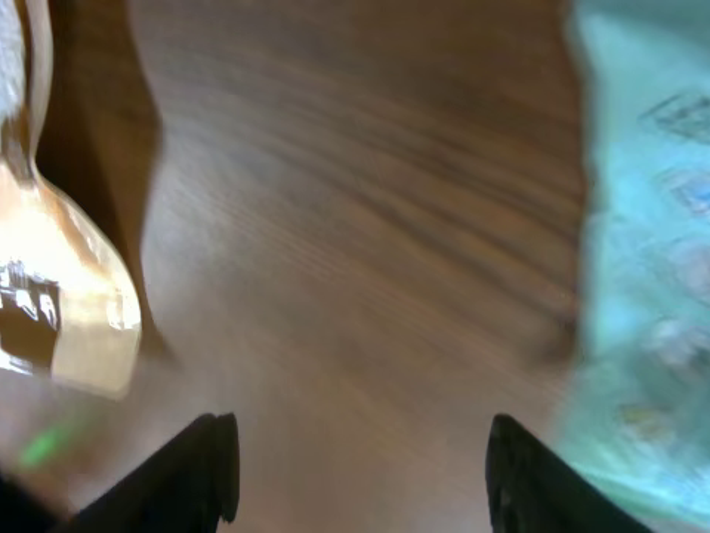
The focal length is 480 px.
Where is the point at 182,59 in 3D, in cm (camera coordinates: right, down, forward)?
(-5.6, -6.7, 15.3)

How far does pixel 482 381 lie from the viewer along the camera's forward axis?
148 mm

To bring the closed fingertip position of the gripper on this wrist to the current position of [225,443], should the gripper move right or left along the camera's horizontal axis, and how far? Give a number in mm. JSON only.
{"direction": "left", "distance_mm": 24}

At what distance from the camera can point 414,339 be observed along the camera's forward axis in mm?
153

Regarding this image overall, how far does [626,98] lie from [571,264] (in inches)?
1.63

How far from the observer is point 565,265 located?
12.6 centimetres

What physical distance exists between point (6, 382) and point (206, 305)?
0.619ft

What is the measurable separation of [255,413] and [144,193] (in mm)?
99

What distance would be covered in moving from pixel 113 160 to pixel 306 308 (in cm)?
9.5

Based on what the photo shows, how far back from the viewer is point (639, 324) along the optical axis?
123mm

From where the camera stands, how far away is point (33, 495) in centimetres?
32.9

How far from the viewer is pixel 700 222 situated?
0.362 ft

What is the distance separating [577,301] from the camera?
12.8 cm

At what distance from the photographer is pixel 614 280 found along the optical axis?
0.401 feet

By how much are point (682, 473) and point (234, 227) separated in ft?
0.51

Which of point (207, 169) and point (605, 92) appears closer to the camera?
point (605, 92)

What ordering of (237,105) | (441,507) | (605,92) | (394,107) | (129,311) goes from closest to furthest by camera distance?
(605,92) < (394,107) < (237,105) < (441,507) < (129,311)

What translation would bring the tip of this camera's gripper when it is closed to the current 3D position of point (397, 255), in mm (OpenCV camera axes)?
(14, -38, 51)

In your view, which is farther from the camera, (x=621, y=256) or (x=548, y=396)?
(x=548, y=396)

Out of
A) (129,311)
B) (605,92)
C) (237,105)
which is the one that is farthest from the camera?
(129,311)

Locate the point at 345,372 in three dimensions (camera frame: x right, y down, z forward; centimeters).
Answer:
(-0.3, 3.7, 17.0)

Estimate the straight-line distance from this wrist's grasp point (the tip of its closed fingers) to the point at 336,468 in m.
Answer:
0.10

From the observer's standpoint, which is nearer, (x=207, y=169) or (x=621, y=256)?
(x=621, y=256)

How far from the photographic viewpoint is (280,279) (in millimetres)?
168

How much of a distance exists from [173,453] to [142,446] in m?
0.20

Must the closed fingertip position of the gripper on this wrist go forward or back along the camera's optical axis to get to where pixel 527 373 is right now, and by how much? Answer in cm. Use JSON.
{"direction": "forward", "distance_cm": 4.6}

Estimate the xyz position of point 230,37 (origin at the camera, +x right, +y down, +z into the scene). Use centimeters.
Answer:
(-3.8, -6.9, 14.4)
